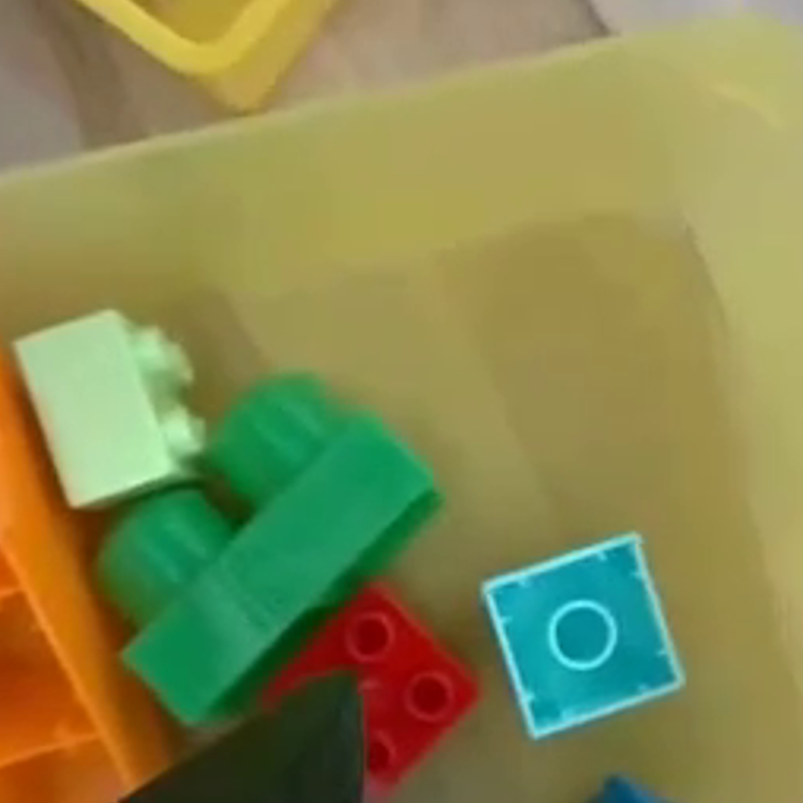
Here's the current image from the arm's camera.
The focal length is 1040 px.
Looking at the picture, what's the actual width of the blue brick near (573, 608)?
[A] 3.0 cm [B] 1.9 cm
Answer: A
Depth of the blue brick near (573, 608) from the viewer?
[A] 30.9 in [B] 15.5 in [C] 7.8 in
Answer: C
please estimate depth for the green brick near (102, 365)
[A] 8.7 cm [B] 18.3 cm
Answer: B
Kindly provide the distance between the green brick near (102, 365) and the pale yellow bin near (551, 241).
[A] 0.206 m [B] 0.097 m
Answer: B
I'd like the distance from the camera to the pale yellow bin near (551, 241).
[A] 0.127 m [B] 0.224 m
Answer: B
